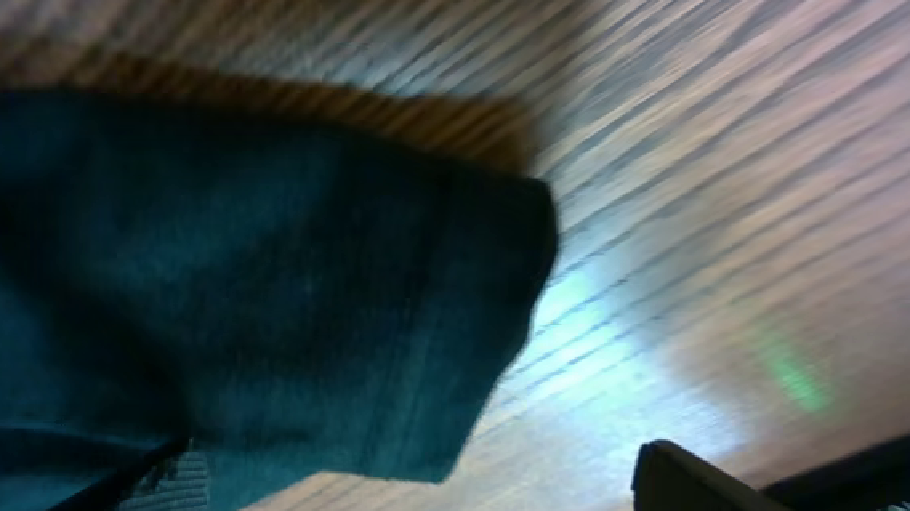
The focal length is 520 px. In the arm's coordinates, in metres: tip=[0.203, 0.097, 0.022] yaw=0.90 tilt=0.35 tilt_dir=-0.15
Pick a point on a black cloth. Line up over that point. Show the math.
Black cloth: at (229, 281)
Going straight down, the gripper lands at: (411, 428)
Error right in the picture ~ -0.028 m
Error up in the picture ~ 0.032 m
Picture right, in the arm's axes = (cos(yaw), sin(yaw)) = (cos(0.90), sin(0.90)) = (0.622, 0.783)
Picture up, in the arm's axes = (-sin(yaw), cos(yaw)) = (-0.783, 0.622)
Move = error right * picture right + error up * picture up = -0.028 * (0.622, 0.783) + 0.032 * (-0.783, 0.622) = (-0.042, -0.002) m
Goal = tip + move = (0.203, 0.097) + (-0.042, -0.002) = (0.161, 0.095) m
Length of the move = sqrt((-0.042)**2 + (-0.002)**2) = 0.042 m
Lined up before moving (within 0.02 m)? 0.042 >= 0.02, so no
